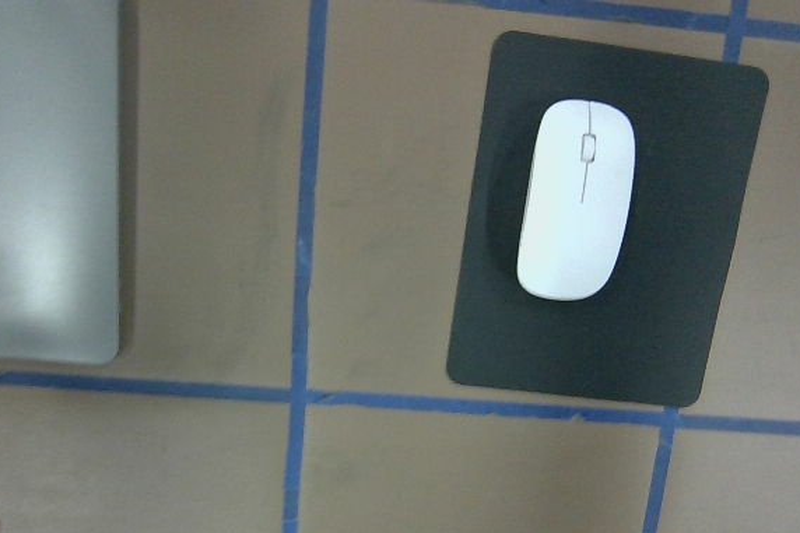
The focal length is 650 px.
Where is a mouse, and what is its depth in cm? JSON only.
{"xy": [583, 157], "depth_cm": 36.0}
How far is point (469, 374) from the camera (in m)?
0.406
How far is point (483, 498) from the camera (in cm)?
42.4
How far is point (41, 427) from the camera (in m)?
0.401
